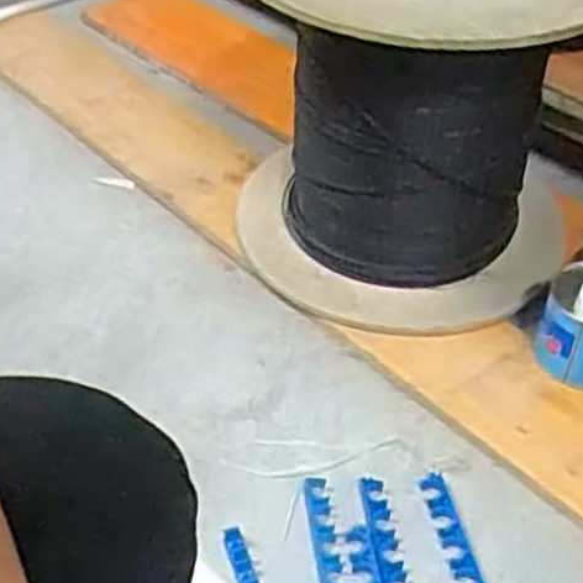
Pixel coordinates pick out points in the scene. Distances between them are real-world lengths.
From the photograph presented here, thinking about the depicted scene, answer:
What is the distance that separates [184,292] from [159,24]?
599 millimetres

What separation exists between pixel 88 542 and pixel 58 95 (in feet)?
3.416

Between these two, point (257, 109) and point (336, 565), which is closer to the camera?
point (336, 565)

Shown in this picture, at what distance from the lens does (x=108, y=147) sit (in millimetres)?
1222

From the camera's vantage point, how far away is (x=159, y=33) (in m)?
1.453

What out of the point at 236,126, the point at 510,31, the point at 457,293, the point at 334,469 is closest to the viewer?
the point at 510,31

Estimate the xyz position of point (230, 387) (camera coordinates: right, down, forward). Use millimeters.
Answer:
(-62, 98, 925)

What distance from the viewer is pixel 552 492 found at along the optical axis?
0.822m

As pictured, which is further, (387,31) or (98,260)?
(98,260)

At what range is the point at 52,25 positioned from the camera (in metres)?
1.489

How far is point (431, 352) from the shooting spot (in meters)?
0.951

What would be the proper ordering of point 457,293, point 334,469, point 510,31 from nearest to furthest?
point 510,31 < point 334,469 < point 457,293

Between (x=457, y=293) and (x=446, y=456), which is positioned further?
(x=457, y=293)

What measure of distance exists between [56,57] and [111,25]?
0.143 m

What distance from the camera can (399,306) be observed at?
984mm

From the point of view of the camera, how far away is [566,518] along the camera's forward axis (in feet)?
2.634

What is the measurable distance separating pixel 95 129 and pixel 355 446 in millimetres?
619

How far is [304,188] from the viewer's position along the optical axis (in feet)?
3.287

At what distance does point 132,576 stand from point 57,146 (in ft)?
3.089

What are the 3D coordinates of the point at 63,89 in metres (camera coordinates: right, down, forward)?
(-0.323, -0.285, 1.335)

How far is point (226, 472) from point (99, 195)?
1.518 ft

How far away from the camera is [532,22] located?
739mm

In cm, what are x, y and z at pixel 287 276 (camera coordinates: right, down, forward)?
(-0.4, -1.6, 102.4)
